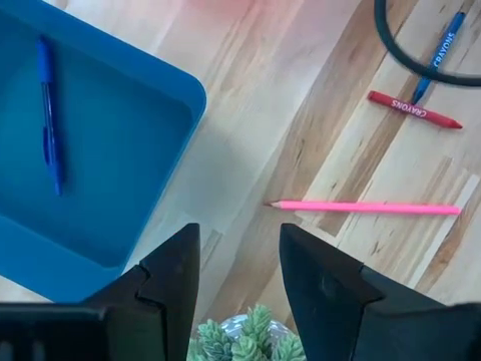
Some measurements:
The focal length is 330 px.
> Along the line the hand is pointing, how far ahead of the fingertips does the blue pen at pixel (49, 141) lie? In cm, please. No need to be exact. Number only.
18
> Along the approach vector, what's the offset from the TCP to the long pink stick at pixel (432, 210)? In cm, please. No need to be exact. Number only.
17
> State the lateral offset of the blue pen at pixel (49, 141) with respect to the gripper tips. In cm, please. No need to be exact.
left: 15
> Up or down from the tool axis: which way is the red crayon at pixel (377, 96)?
up
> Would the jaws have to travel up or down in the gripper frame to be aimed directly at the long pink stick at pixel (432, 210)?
down
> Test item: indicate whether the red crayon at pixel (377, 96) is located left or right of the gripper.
right
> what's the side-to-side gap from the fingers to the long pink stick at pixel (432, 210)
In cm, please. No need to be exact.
right: 19
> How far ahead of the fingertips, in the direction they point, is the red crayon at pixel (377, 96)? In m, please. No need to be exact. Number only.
0.20
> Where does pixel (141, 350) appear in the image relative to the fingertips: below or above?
below
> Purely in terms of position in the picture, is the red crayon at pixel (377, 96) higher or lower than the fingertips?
higher
